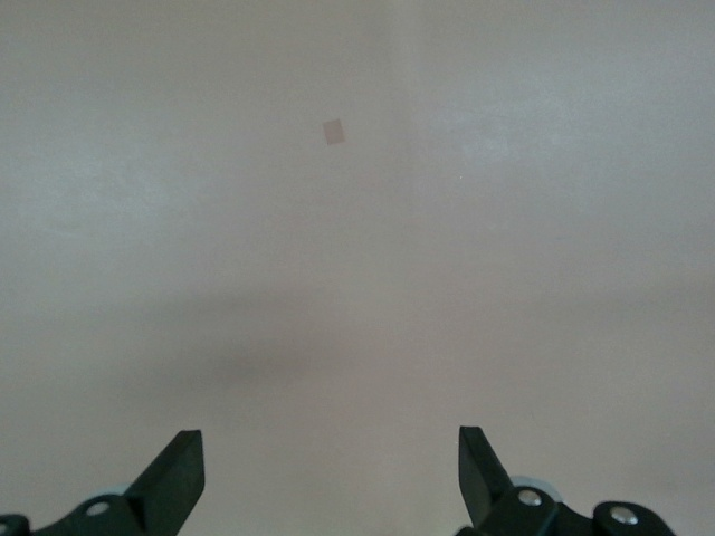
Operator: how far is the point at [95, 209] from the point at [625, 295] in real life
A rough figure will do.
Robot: 73 cm
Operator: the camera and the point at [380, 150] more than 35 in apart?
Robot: no
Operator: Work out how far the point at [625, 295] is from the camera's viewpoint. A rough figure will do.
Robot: 59 cm
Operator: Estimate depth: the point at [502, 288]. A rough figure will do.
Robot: 59 cm
